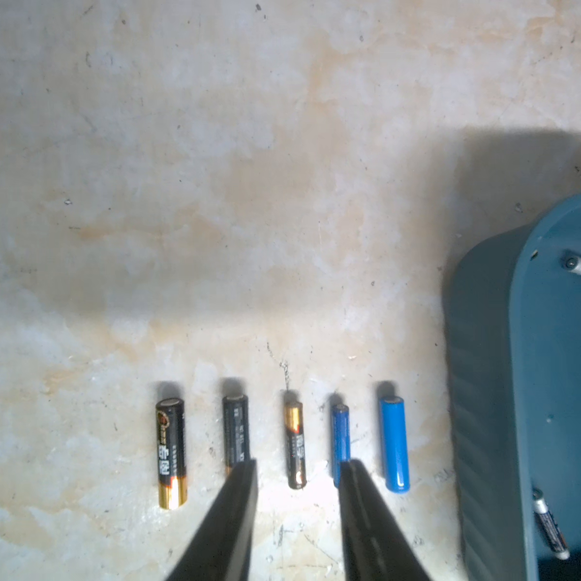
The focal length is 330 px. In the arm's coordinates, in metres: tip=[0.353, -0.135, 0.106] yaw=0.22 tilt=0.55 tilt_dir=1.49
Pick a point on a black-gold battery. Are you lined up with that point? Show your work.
Black-gold battery: at (294, 408)
Going straight down, the gripper lands at: (279, 395)
Offset right in the image ≈ 0.007 m
Offset up in the image ≈ -0.005 m
Image right, in the arm's axes = (cos(yaw), sin(yaw)) = (cos(0.22), sin(0.22)) = (0.976, 0.218)
Image up, in the arm's axes = (-sin(yaw), cos(yaw)) = (-0.218, 0.976)
Move = offset right · image right + offset up · image up = 0.007 · (0.976, 0.218) + (-0.005) · (-0.218, 0.976) = (0.008, -0.003) m
New position = tip + move = (0.353, -0.135) + (0.008, -0.003) = (0.361, -0.138) m
Distance to move = √(0.008² + (-0.003)²) = 0.009 m
Lined up (within 0.02 m)? 0.009 < 0.02, so yes
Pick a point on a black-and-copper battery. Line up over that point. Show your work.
Black-and-copper battery: at (171, 408)
Going straight down, the gripper lands at: (279, 395)
Offset right in the image ≈ -0.055 m
Offset up in the image ≈ 0.000 m
Image right, in the arm's axes = (cos(yaw), sin(yaw)) = (cos(0.22), sin(0.22)) = (0.976, 0.218)
Image up, in the arm's axes = (-sin(yaw), cos(yaw)) = (-0.218, 0.976)
Move = offset right · image right + offset up · image up = -0.055 · (0.976, 0.218) + 0.000 · (-0.218, 0.976) = (-0.054, -0.012) m
New position = tip + move = (0.353, -0.135) + (-0.054, -0.012) = (0.299, -0.147) m
Distance to move = √((-0.054)² + (-0.012)²) = 0.055 m
Lined up before moving (within 0.02 m)? 0.055 ≥ 0.02, so no
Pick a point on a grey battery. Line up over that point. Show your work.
Grey battery: at (577, 265)
Going straight down, the gripper lands at: (279, 395)
Offset right in the image ≈ 0.187 m
Offset up in the image ≈ 0.071 m
Image right, in the arm's axes = (cos(yaw), sin(yaw)) = (cos(0.22), sin(0.22)) = (0.976, 0.218)
Image up, in the arm's axes = (-sin(yaw), cos(yaw)) = (-0.218, 0.976)
Move = offset right · image right + offset up · image up = 0.187 · (0.976, 0.218) + 0.071 · (-0.218, 0.976) = (0.167, 0.110) m
New position = tip + move = (0.353, -0.135) + (0.167, 0.110) = (0.520, -0.025) m
Distance to move = √(0.167² + 0.110²) = 0.200 m
Lined up before moving (within 0.02 m)? 0.200 ≥ 0.02, so no
